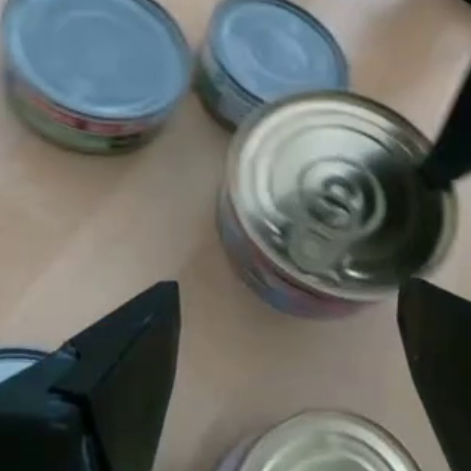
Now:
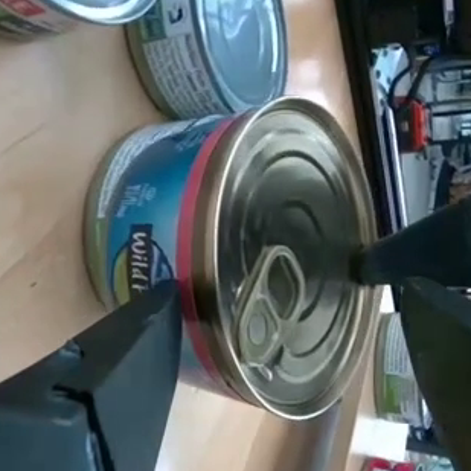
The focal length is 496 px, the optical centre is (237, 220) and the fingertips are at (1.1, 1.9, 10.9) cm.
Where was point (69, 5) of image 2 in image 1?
[140, 112]
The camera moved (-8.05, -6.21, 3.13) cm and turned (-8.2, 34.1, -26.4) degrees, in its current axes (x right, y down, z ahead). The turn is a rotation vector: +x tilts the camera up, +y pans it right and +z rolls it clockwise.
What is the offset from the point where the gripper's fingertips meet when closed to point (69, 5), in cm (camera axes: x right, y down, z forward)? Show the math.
Match in image 1: (140, 112)
Lens distortion: small
Without the rotation = (140, 112) rotated by (8.2, -34.1, 26.4) degrees = (-147, -148)
Disparity in x = -147 − 69 = -216 px
Pixels from centre = -147 − 237 = -384 px
Depth = (focal length × move right − pixels from centre × move ahead) ÷ disparity = (496 × (-8.05) − (-384) × 3.13) ÷ (-216) = (-3992.8 − (-1201.92)) ÷ (-216) = -2790.88 ÷ (-216) = 12.9 cm
Right of the camera = (x − centre x) × depth ÷ focal length = (69 − 237) × 12.9 ÷ 496 = -4.4 cm
Down from the camera = (y − centre y) × depth ÷ focal length = (5 − 220) × 12.9 ÷ 496 = -5.6 cm
From the fingertips = (right, down, depth) − fingertips = (-4.4, -5.6, 12.9) − (1.1, 1.9, 10.9) = (-5.5, -7.5, 2.0) cm
Would closing now pinch that exact spot? no
